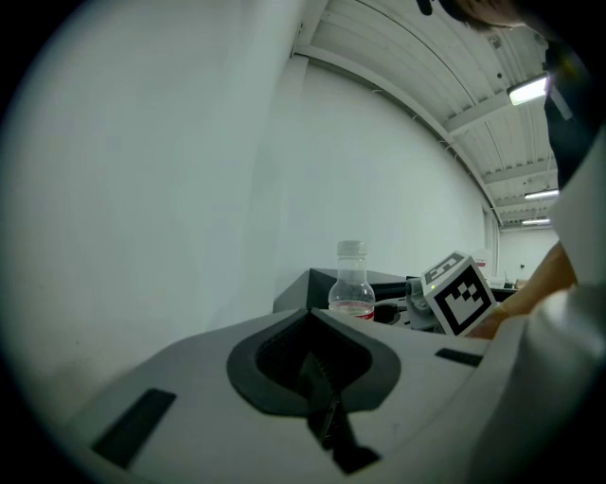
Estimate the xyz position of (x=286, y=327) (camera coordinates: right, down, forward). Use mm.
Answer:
(-11, 51, 76)

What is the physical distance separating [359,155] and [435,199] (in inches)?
38.15

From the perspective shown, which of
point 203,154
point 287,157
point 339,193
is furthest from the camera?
point 339,193

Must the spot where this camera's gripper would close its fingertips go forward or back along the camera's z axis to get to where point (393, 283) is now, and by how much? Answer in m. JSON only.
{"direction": "forward", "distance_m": 0.311}

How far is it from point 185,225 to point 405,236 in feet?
4.211

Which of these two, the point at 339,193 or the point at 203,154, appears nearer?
the point at 203,154

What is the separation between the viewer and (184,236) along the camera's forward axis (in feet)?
1.485

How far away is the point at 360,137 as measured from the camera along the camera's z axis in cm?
84.0

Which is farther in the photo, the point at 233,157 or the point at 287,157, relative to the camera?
the point at 287,157

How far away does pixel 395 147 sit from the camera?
95.1cm

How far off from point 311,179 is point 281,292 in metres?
0.597

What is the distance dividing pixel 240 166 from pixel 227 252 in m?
0.365

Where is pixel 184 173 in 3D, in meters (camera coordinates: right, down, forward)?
(-0.492, -0.271, 0.442)

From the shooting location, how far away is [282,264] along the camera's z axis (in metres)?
0.661

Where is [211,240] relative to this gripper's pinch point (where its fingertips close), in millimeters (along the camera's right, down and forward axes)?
(-375, -52, 387)

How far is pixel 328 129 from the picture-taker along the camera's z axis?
76.4cm

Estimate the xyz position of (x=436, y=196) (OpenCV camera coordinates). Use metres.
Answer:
(1.303, -0.443, 1.104)

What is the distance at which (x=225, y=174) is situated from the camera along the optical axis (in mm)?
516

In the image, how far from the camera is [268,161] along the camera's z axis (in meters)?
0.615

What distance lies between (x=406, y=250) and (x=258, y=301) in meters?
1.024

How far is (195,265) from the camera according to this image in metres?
0.470

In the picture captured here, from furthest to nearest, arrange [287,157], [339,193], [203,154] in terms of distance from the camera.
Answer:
[339,193], [287,157], [203,154]

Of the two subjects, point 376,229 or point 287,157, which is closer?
point 287,157

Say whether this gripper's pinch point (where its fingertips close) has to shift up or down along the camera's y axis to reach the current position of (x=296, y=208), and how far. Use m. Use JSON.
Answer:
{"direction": "up", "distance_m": 0.209}

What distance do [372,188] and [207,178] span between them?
2.961 ft

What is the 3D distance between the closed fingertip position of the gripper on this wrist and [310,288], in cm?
57.4

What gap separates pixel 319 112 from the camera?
754 millimetres
